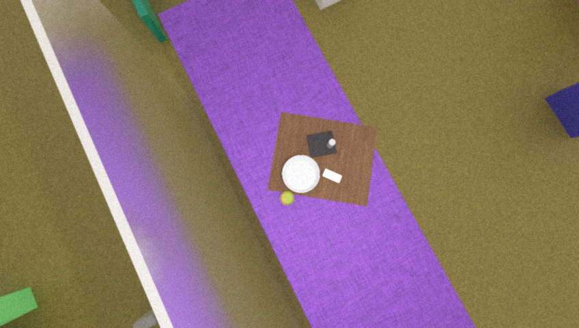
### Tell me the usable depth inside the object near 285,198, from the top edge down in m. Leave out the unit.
0.007

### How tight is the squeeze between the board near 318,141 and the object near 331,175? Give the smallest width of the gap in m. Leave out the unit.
0.056

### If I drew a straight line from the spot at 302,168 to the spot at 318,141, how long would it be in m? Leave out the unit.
0.125

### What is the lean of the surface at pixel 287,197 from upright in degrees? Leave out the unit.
90

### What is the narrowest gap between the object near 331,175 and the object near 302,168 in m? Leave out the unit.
0.024

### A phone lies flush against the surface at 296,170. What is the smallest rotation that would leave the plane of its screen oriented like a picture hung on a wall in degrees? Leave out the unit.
90

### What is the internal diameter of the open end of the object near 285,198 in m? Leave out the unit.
0.052

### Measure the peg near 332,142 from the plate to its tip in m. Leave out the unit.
0.061

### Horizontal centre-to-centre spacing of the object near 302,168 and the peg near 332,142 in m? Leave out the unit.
0.167

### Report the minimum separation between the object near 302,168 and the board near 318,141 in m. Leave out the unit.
0.017

